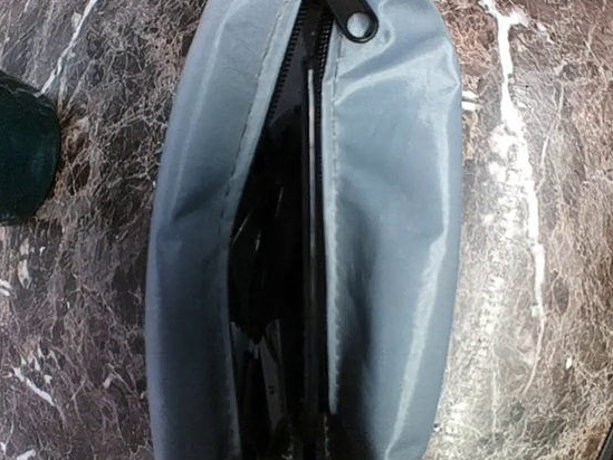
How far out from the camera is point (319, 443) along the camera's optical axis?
7.7 cm

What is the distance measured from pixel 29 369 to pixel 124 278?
0.10 metres

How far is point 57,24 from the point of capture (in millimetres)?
183

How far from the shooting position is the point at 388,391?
9.7 cm

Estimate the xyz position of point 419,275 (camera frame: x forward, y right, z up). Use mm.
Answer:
(99, 30, -12)

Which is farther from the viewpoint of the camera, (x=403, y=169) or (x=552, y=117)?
(x=552, y=117)

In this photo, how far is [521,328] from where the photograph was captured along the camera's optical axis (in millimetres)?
142

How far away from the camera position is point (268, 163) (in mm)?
117

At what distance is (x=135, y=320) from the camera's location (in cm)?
16.8

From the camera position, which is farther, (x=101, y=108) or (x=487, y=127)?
(x=101, y=108)

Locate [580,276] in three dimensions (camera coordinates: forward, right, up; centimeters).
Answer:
(13.8, 12.0, -2.0)

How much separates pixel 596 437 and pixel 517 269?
0.10m

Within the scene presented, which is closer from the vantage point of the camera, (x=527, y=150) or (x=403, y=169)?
(x=403, y=169)

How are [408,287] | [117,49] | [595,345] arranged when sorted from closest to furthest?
[408,287] < [595,345] < [117,49]

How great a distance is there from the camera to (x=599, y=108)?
13.7 cm

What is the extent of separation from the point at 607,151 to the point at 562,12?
2.86 inches

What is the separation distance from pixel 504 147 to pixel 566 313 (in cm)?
7.8

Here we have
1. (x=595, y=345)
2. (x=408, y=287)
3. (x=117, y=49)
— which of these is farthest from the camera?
(x=117, y=49)

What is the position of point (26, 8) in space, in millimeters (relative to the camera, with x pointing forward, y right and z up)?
(190, -199, 158)

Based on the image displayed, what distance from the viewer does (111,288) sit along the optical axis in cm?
17.0

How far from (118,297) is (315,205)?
119mm

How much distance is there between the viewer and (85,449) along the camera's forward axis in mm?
173

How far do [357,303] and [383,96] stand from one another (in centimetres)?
6.0
